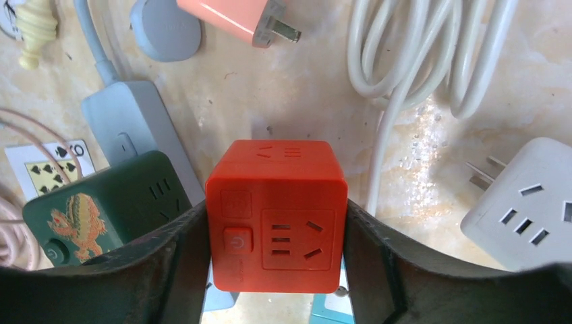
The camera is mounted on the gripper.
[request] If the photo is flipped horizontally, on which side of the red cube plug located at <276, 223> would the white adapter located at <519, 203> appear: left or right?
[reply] Left
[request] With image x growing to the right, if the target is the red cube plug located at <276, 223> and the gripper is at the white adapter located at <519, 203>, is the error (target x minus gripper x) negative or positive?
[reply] Negative
